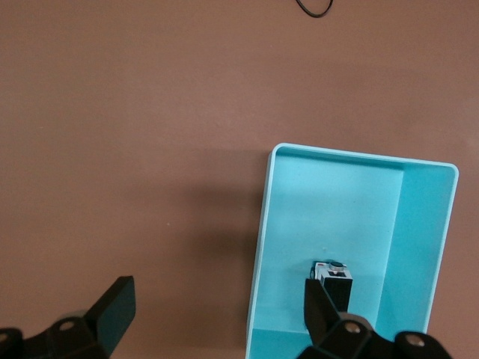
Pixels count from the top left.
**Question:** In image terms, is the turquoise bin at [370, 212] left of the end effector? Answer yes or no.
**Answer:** No

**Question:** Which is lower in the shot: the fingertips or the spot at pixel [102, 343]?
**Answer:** The spot at pixel [102, 343]

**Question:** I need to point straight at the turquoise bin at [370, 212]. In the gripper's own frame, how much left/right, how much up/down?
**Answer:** 22.4 cm to the right; 2.9 cm down

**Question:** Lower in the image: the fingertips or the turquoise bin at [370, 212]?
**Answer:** The fingertips

